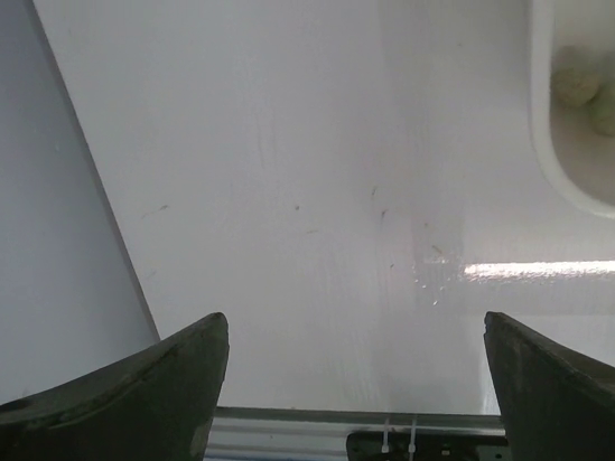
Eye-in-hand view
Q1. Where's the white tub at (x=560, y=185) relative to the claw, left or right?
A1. right

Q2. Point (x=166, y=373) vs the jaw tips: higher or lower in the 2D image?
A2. lower

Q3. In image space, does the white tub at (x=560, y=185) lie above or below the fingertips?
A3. above

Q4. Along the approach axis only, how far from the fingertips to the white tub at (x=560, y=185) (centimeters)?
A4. ~9.4 cm

